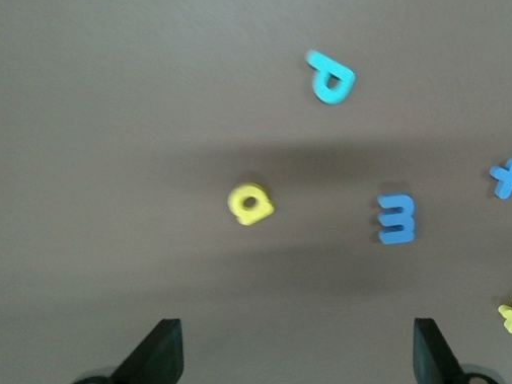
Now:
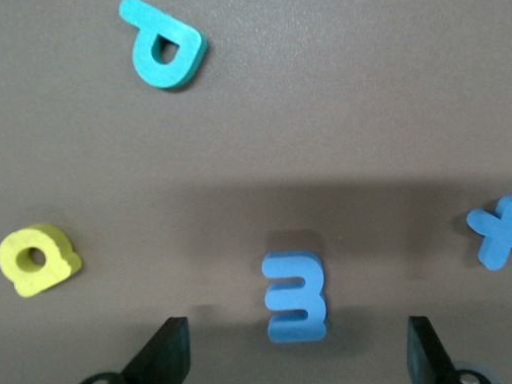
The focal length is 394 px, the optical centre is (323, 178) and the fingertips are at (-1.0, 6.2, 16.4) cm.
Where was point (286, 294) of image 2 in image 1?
[392, 217]
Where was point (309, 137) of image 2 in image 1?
[406, 127]
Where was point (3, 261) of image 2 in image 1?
[234, 205]
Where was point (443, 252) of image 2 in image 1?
[476, 190]
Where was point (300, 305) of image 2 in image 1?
[400, 222]
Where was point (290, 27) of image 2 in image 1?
[399, 63]
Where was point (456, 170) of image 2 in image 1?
[485, 144]
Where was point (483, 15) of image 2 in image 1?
[500, 53]
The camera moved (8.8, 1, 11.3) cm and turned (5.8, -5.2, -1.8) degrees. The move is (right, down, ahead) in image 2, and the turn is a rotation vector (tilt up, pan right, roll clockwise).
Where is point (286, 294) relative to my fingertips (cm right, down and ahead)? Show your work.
In image 1: (392, 217)
Lens distortion: small
Without the rotation = (392, 217) rotated by (-5.8, 5.2, 1.8) degrees = (429, 262)
Disparity in x = 429 - 286 = 143 px
Pixels from centre = 429 - 323 = 106 px
Depth = (focal length · move right - pixels from centre · move ahead) / disparity = (394 · 8.8 - 106 · 11.3) / 143 = (3467.2 - 1197.8) / 143 = 2269.4 / 143 = 15.9 cm
Right of the camera = (x - centre x) · depth / focal length = (286 - 323) · 15.9 / 394 = -1.5 cm
Down from the camera = (y - centre y) · depth / focal length = (294 - 178) · 15.9 / 394 = 4.7 cm
From the fingertips = (right, down, depth) - fingertips = (-1.5, 4.7, 15.9) - (-1.0, 6.2, 16.4) = (-0.5, -1.5, -0.5) cm
Between the fingers? maybe
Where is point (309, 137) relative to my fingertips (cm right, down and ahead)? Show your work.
In image 1: (406, 127)
Lens distortion: small
Without the rotation = (406, 127) rotated by (-5.8, 5.2, 1.8) degrees = (444, 170)
Disparity in x = 444 - 309 = 135 px
Pixels from centre = 444 - 323 = 121 px
Depth = (focal length · move right - pixels from centre · move ahead) / disparity = (394 · 8.8 - 121 · 11.3) / 135 = (3467.2 - 1367.3) / 135 = 2099.9 / 135 = 15.6 cm
Right of the camera = (x - centre x) · depth / focal length = (309 - 323) · 15.6 / 394 = -0.6 cm
Down from the camera = (y - centre y) · depth / focal length = (137 - 178) · 15.6 / 394 = -1.6 cm
From the fingertips = (right, down, depth) - fingertips = (-0.6, -1.6, 15.6) - (-1.0, 6.2, 16.4) = (0.4, -7.8, -0.8) cm
Between the fingers? no
